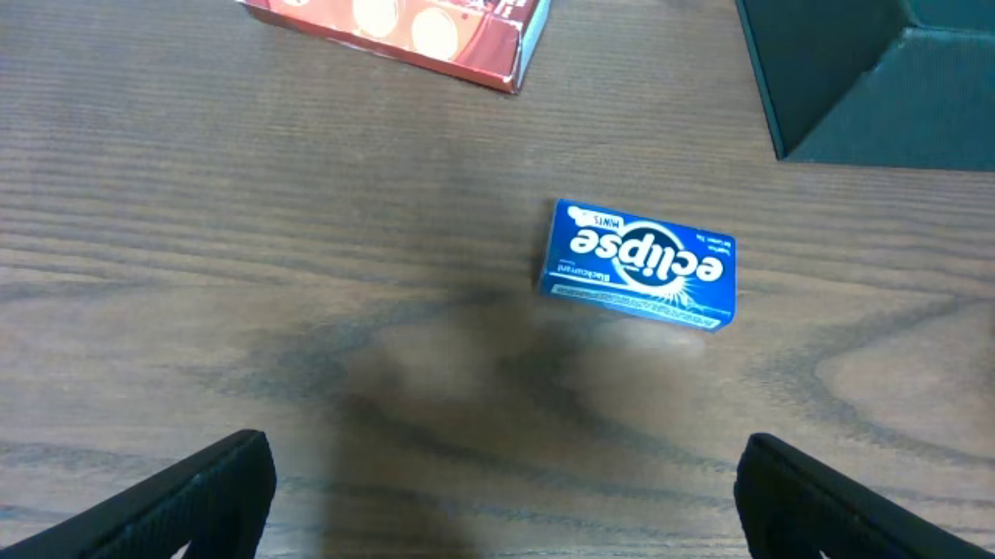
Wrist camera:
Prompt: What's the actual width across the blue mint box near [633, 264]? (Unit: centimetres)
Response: The blue mint box near [633, 264]: about 3.9 cm.

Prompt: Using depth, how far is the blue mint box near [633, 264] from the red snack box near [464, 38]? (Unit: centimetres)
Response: Around 12.7 cm, point to point.

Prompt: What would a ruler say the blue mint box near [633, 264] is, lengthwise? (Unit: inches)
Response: around 3.0 in

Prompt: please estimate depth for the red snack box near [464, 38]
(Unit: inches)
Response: 8.9 in from the camera.

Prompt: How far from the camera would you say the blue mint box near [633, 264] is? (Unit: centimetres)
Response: That's 19.8 cm.

